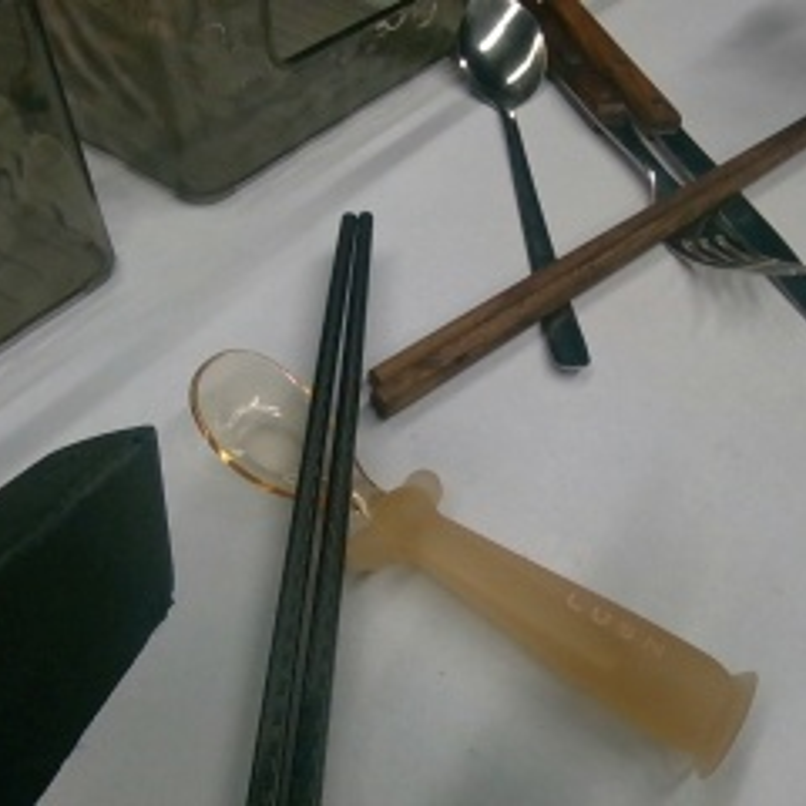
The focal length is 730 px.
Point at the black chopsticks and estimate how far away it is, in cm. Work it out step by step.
Position in the image: (317, 505)
Edges: (292, 506), (348, 514)
Apparent size = √((348 - 292)² + (514 - 506)²) = 57 px
Actual size ≈ 1.2 cm
Depth = focal length · actual size / apparent size = 730 · 1.2 / 57 = 15.4 cm
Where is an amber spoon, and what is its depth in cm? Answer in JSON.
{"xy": [478, 582], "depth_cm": 14.2}
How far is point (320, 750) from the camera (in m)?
0.126
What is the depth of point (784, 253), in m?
0.231
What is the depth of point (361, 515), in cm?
15.3
